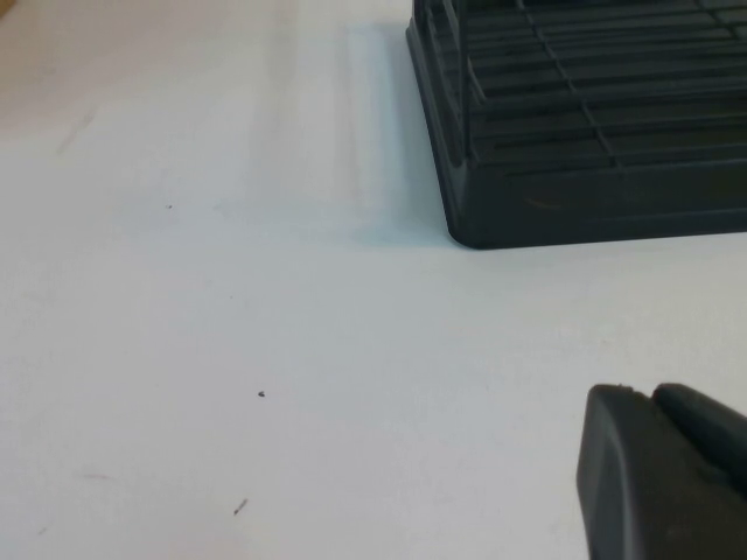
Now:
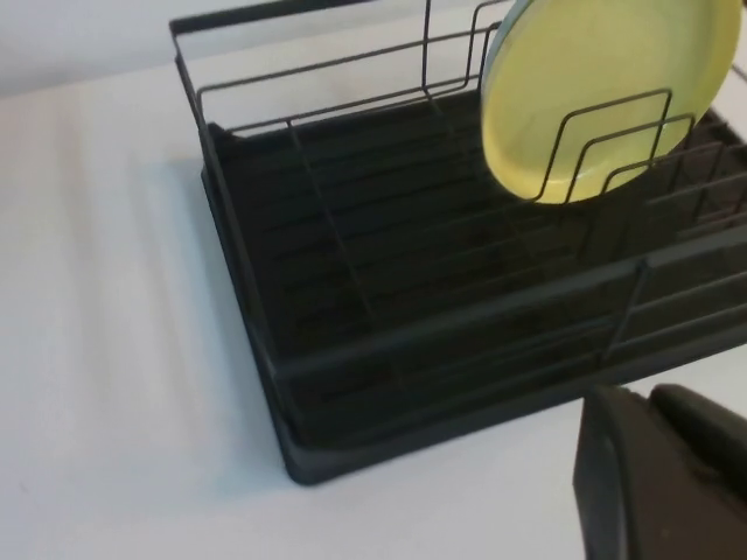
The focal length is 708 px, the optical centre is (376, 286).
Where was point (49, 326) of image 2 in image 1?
[200, 100]
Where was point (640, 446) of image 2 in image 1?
on the gripper
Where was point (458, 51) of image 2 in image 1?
out of view
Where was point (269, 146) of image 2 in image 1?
out of view
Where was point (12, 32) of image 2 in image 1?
out of view
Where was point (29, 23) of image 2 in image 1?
out of view
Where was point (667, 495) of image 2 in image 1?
on the gripper
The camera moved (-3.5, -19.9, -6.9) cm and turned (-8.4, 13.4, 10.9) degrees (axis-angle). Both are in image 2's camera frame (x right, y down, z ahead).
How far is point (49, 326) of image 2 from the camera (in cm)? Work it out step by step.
In image 1: (200, 100)
Lens distortion: small
Without the rotation = (200, 100) rotated by (8.4, -13.4, -10.9) degrees = (-54, 19)
Parallax in y = 19 - 326 = -307 px
Pixels from centre = 19 - 286 = -267 px
Depth = (focal length × move down - pixels from centre × move ahead) / parallax = (708 × (-19.9) - (-267) × (-6.9)) / (-307) = (-14089.2 - 1842.3) / (-307) = -15931.5 / (-307) = 51.9 cm
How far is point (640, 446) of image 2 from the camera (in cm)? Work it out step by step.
In image 1: it moves with the camera, so can't triangulate
Estimated depth ≈ 9.6 cm
